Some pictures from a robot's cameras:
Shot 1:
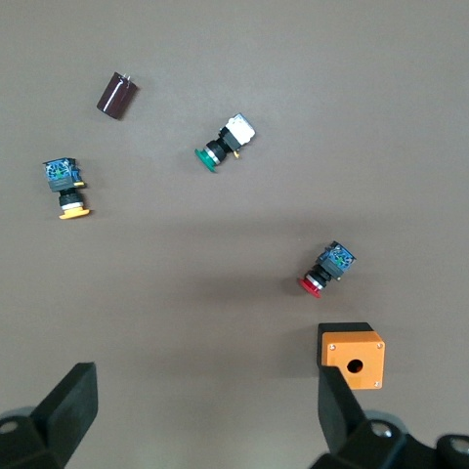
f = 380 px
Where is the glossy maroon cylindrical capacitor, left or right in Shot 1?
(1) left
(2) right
(1) left
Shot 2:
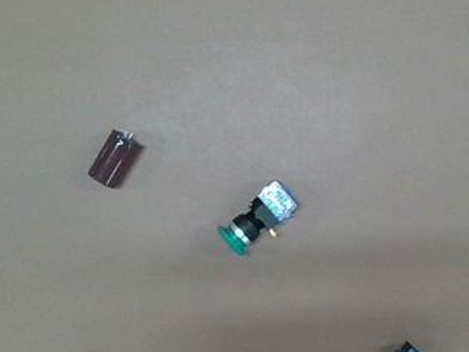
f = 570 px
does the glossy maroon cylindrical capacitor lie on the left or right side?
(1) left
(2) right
(1) left
